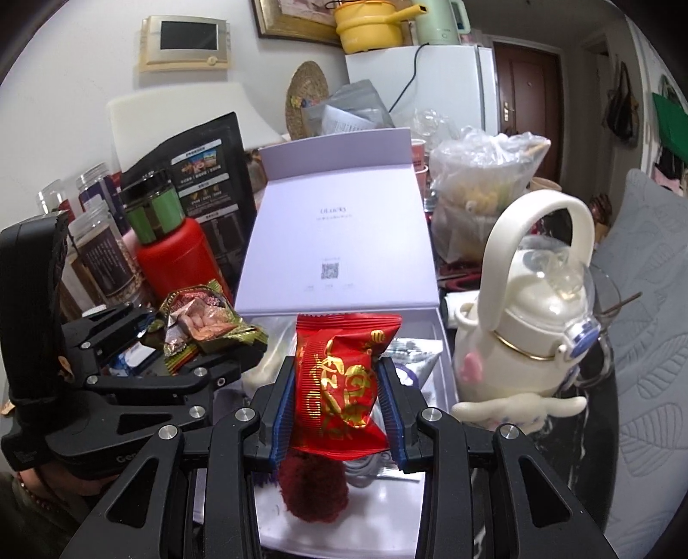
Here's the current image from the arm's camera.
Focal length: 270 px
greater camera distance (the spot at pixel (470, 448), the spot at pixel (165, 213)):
The spot at pixel (165, 213).
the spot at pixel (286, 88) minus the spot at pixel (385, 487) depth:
42.1 cm.
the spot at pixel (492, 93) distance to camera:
54.0 cm.
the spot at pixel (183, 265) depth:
28.4 cm.
